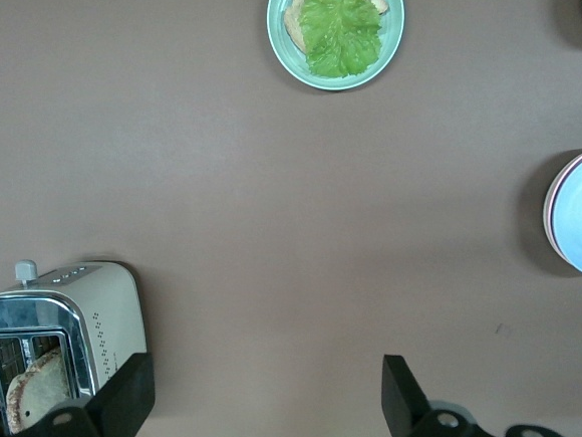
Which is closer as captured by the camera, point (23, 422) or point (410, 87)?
point (23, 422)

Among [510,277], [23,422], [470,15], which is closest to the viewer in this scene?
[23,422]

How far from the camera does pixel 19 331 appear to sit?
48.6 centimetres

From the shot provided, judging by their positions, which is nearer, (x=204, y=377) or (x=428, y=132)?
(x=428, y=132)

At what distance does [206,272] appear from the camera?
642mm

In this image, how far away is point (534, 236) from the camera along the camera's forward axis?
0.623 metres

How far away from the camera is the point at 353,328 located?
64.9 cm

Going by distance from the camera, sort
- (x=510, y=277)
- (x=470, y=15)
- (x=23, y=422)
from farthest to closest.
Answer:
1. (x=510, y=277)
2. (x=470, y=15)
3. (x=23, y=422)

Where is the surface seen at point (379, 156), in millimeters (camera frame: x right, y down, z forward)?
(139, -97, 611)

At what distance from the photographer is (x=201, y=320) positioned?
654mm

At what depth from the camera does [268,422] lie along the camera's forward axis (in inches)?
26.61

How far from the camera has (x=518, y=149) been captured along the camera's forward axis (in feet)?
1.986

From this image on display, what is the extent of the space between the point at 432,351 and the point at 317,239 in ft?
0.908

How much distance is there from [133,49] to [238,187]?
261mm

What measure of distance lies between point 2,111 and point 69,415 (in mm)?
680

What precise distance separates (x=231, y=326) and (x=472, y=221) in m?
0.432

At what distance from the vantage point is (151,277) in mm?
646

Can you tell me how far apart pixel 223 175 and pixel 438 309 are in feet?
1.367

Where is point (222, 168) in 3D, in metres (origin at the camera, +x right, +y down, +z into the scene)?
(-0.109, -0.079, 0.619)

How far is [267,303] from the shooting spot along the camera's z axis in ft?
2.123

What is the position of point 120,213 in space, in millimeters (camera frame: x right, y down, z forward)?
(-277, -8, 633)

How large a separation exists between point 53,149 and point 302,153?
0.397m

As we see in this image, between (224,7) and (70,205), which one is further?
(70,205)
